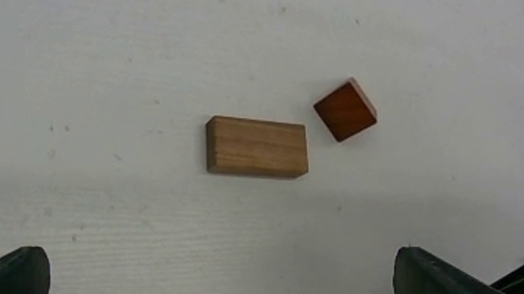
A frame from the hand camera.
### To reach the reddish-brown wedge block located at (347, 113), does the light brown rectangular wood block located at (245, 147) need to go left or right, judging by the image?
right

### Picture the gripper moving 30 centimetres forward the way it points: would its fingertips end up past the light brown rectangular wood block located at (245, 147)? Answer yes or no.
yes

